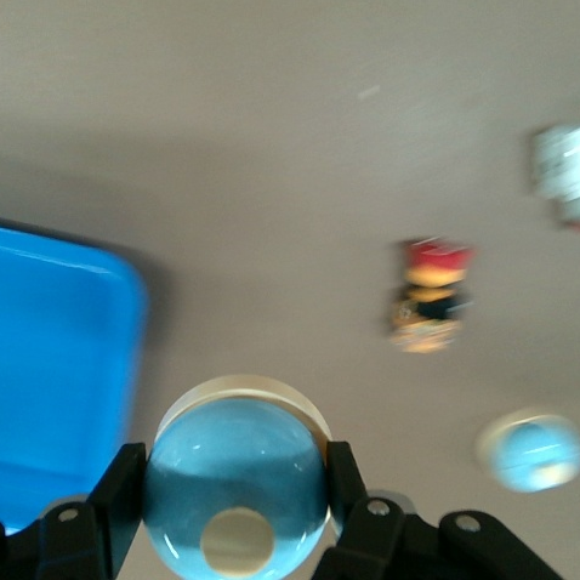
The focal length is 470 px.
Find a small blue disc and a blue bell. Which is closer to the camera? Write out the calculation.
Small blue disc: at (532, 453), depth ~ 35.9 cm
Blue bell: at (236, 489), depth ~ 12.4 cm
Depths: 12.4 < 35.9
Closer to the camera: blue bell
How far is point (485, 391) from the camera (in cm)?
38.0
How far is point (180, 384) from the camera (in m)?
0.378
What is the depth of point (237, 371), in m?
0.375
